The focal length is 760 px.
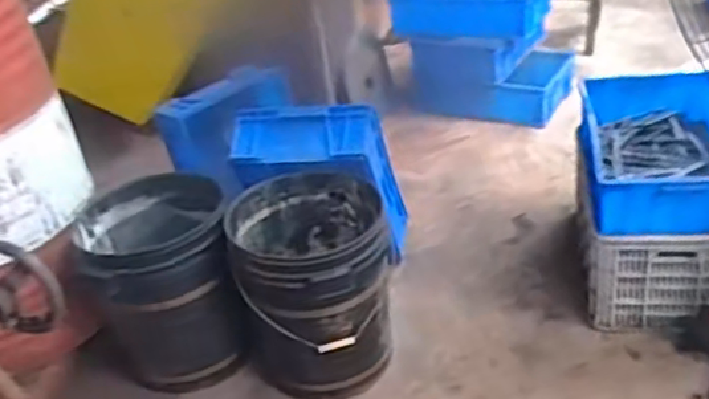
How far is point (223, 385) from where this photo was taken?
76.23 inches

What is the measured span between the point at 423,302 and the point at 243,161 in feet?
1.974

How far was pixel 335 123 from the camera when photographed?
1.850 meters

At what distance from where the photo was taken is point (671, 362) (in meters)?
1.767

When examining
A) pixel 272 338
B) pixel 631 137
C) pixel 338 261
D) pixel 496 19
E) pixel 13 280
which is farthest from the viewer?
pixel 496 19

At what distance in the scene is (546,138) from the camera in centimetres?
276.9

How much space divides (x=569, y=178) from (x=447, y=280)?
0.722m

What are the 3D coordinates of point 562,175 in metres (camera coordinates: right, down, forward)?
(0.698, -0.080, 2.555)

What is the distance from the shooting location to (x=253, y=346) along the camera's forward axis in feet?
5.961

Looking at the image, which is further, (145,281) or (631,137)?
(631,137)

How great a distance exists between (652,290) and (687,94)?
61.8 cm

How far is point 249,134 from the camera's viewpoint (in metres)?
1.919

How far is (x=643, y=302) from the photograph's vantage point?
183.6 centimetres

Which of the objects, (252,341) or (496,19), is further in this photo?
(496,19)

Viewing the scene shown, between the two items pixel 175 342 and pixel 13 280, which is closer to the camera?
pixel 13 280

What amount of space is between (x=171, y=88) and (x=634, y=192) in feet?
5.962

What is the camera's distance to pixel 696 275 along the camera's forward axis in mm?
1762

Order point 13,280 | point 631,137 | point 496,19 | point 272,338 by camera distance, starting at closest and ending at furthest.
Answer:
point 13,280 < point 272,338 < point 631,137 < point 496,19

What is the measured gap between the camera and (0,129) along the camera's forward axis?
1.693 m

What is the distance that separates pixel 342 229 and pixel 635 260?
699 millimetres

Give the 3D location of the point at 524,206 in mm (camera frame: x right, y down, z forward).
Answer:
(543, 21, 2436)

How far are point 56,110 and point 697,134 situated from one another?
165.1 cm

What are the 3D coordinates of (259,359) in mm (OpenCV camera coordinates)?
(-226, 380, 1809)
